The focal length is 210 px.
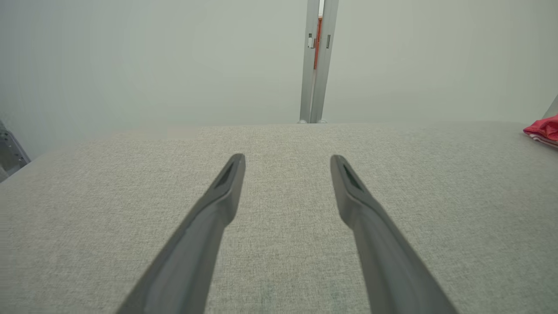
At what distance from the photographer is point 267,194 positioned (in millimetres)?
236

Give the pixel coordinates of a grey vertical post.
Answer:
(316, 61)

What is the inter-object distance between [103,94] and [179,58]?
27.1 centimetres

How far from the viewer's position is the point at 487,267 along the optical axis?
0.556 feet

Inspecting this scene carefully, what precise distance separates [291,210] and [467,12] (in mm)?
791

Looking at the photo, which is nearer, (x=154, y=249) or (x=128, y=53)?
(x=154, y=249)

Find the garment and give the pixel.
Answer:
(542, 129)

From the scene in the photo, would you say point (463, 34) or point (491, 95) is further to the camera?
point (491, 95)

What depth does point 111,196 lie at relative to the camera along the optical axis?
0.23 m

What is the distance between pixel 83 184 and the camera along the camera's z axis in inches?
9.85

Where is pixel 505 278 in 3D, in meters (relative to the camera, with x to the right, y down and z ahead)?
(0.187, 0.108, 0.162)

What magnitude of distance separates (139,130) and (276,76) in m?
0.41

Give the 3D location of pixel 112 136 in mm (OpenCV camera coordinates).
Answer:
(-298, -21, 364)

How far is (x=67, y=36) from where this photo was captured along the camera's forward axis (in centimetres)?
53.4

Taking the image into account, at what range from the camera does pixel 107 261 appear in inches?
6.70

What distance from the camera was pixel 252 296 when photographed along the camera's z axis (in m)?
0.15

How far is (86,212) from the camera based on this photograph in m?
0.21

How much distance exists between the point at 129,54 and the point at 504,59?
117.2cm

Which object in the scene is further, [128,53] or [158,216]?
[128,53]
